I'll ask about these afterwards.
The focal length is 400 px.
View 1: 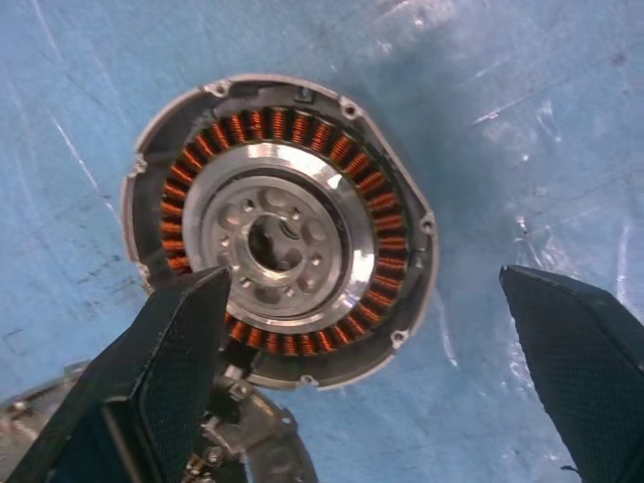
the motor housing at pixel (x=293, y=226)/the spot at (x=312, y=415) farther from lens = The spot at (x=312, y=415)
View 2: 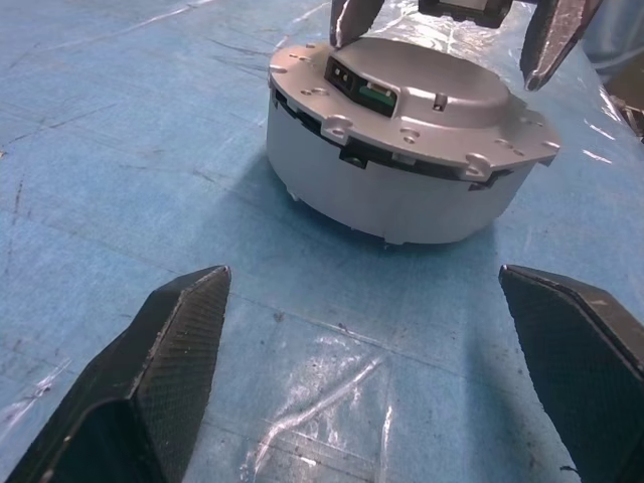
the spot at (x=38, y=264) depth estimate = 10.4 cm
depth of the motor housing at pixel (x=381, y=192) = 10.7 cm
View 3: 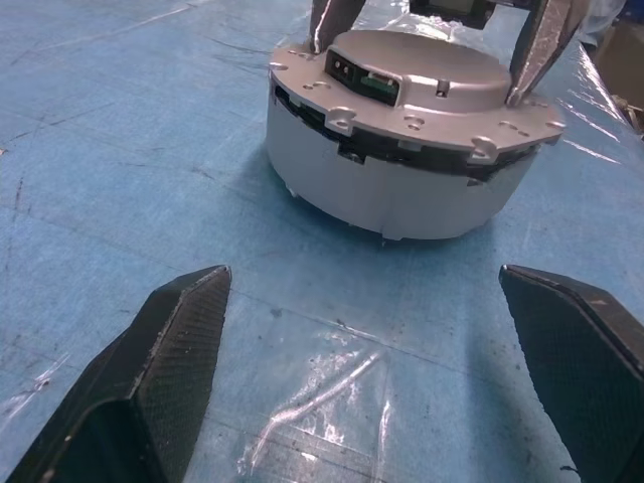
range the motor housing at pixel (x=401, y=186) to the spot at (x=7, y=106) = 15.2 cm
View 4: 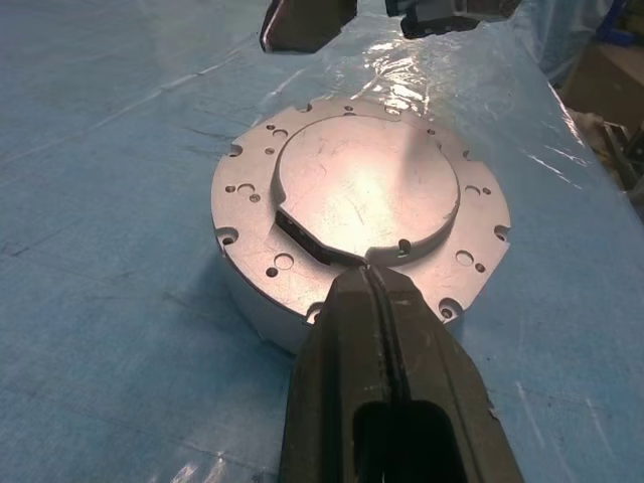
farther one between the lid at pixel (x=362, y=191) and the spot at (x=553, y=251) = The spot at (x=553, y=251)
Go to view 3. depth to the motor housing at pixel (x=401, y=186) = 10.6 cm
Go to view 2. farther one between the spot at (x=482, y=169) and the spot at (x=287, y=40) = The spot at (x=287, y=40)
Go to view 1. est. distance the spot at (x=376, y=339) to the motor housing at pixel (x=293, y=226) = 4.4 cm
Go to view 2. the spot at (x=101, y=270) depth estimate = 10.6 cm
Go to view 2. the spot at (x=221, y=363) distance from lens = 9.4 cm
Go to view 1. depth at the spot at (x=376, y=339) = 12.5 cm
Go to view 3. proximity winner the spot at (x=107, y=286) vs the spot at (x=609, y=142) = The spot at (x=107, y=286)
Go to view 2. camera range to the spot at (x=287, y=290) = 11.1 cm
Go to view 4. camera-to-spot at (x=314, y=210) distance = 10.9 cm
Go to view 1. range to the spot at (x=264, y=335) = 13.3 cm
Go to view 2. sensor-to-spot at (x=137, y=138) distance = 14.9 cm
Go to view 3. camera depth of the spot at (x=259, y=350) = 9.7 cm
